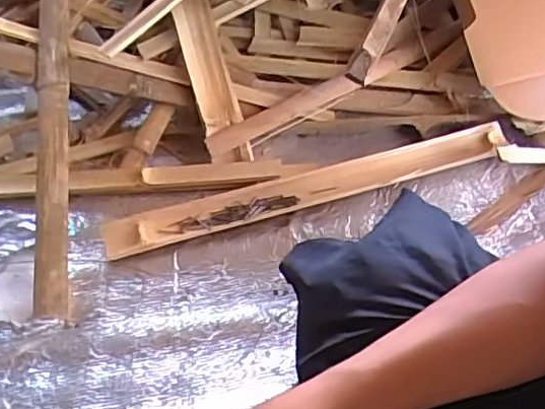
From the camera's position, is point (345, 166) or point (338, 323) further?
point (345, 166)

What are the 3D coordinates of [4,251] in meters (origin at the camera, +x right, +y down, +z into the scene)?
(-0.329, 0.057, 0.764)

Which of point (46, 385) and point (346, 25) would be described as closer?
point (46, 385)

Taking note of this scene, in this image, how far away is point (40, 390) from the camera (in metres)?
0.638

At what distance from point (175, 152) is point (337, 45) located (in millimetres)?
293

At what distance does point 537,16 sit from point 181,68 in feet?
1.641

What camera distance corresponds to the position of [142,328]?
67.1 centimetres

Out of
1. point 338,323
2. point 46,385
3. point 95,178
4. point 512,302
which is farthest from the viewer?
point 95,178

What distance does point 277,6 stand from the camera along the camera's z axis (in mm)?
958

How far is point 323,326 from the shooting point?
1.609ft

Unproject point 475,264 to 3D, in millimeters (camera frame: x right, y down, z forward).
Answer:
(174, 51, 509)

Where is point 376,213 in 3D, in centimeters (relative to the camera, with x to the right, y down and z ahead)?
(12.7, 1.1, 73.4)

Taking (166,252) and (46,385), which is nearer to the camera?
(46,385)

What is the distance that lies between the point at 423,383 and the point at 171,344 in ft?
1.101

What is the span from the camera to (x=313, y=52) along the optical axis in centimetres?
90.5

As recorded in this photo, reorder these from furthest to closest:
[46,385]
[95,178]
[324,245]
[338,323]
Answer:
[95,178]
[46,385]
[324,245]
[338,323]

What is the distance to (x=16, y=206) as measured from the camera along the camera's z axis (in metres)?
0.808

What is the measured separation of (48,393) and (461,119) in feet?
1.931

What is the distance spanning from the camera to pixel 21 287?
0.719m

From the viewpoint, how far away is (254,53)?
0.931 m

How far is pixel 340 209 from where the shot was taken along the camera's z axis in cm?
73.9

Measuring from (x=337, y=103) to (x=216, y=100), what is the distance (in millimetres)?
169
